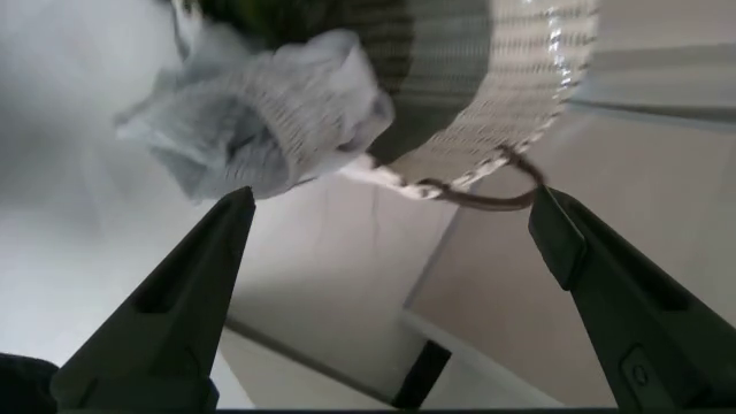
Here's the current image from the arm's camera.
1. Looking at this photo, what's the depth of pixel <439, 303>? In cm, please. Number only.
104.2
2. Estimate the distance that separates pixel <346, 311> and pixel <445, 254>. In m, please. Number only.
0.336
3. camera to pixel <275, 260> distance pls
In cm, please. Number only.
80.6
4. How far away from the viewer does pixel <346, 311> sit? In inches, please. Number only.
38.8
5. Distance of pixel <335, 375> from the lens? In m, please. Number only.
1.008
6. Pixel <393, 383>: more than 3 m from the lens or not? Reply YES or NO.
NO
